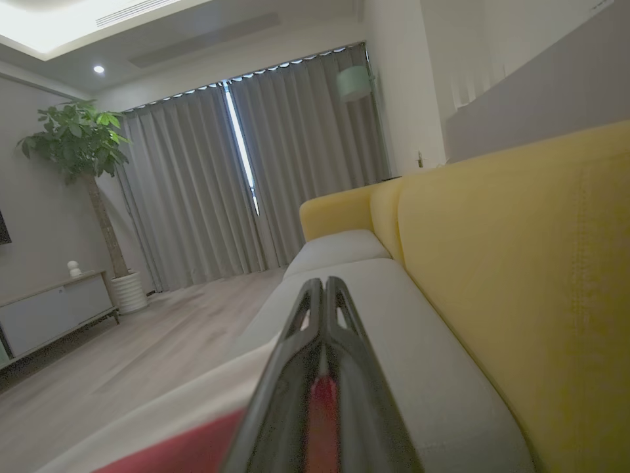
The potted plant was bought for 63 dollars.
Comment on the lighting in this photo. The room is softly and rather dimly lit, with a bright strip of daylight between the curtains and a lit ceiling recess.
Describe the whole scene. This is a living room with a sofa that has a yellow back and pale grey seats, seen past a dark gripper in the foreground. Grey curtains cover the far wall, and a tall potted plant stands near a low cabinet on the left. A red and white item lies at the bottom of the view, and the floor looks like light wood.
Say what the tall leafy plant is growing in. The tall leafy plant is in a white ribbed pot on the floor.
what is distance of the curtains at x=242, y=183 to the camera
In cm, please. 363 centimeters
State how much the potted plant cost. 63 dollars
